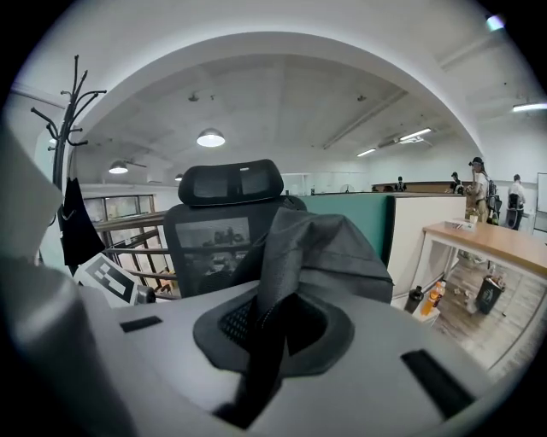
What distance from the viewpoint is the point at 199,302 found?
0.200 ft

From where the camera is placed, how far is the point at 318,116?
3236mm

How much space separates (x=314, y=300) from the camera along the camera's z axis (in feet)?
0.235

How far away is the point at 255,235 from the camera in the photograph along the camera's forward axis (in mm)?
434

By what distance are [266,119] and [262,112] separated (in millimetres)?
298

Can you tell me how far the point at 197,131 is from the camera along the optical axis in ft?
9.917

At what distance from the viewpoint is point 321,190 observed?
18.206ft

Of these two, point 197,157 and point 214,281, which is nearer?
point 214,281

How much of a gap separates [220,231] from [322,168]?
230.38 inches

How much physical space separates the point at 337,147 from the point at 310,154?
1.233m

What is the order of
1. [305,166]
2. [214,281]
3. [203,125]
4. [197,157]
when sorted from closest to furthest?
1. [214,281]
2. [203,125]
3. [197,157]
4. [305,166]

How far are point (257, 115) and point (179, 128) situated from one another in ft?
7.222

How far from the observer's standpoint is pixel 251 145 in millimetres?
4518

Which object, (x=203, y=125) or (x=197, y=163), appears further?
(x=197, y=163)

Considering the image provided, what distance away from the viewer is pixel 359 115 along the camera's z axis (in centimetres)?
298.2

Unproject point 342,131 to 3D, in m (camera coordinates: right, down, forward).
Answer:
(2.343, -3.116, 3.876)

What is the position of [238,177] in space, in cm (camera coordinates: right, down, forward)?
(-14.0, -14.0, 44.0)
